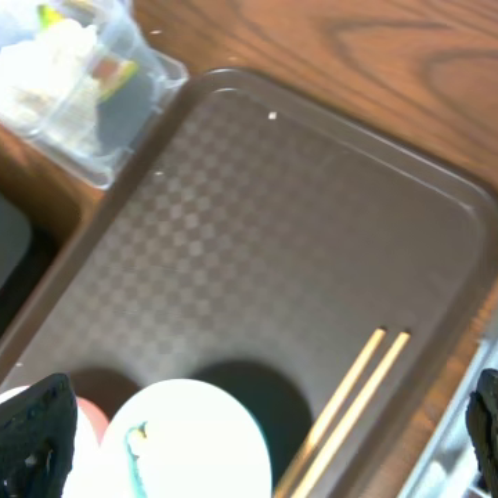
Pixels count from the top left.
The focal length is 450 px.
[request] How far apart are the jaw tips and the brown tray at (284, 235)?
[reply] about 0.268m
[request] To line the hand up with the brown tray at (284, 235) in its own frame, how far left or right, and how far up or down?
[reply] right: 0.013m, then down: 0.070m
